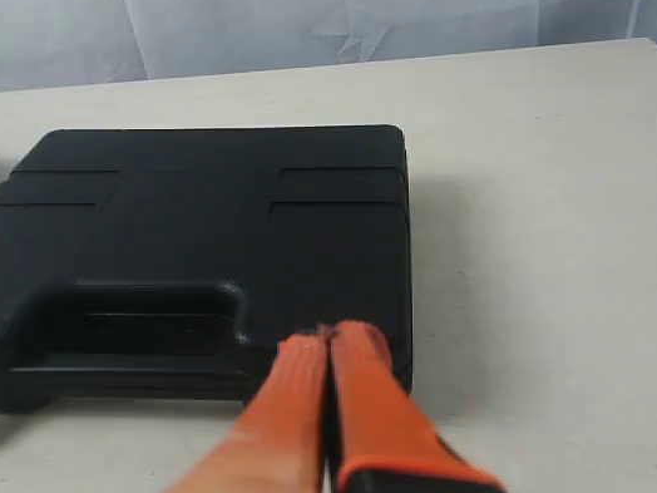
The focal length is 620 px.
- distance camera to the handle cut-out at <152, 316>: 34 centimetres
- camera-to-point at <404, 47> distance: 73 centimetres
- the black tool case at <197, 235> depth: 34 centimetres
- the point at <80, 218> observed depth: 36 centimetres
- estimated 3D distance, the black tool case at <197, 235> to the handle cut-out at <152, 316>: 5 centimetres
